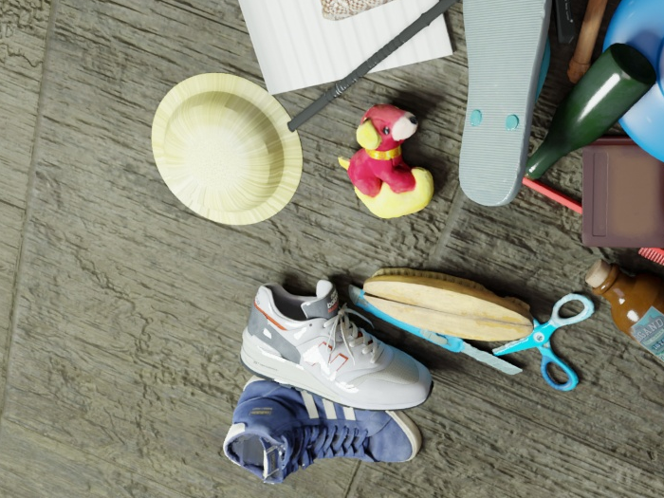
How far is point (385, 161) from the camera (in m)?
0.898
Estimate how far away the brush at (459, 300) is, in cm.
97.4
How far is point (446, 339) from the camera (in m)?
1.003
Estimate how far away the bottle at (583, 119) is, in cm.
85.9
